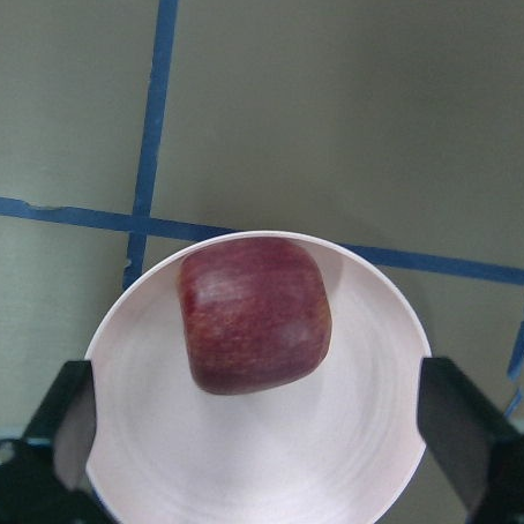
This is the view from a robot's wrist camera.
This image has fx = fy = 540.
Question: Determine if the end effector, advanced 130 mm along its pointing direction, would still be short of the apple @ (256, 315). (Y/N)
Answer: N

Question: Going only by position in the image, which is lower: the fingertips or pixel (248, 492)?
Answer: pixel (248, 492)

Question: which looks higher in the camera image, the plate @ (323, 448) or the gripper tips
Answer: the gripper tips

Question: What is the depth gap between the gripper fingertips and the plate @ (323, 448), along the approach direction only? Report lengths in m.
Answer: around 0.146 m

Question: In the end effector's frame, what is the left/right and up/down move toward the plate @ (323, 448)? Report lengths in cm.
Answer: right: 5.0 cm; down: 11.6 cm

